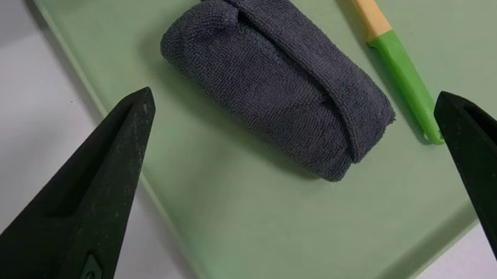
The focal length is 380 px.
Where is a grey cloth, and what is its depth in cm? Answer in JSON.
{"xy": [242, 44], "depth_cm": 17.6}
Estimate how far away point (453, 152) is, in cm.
11.2
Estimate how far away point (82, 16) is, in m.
0.212
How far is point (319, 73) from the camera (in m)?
0.174
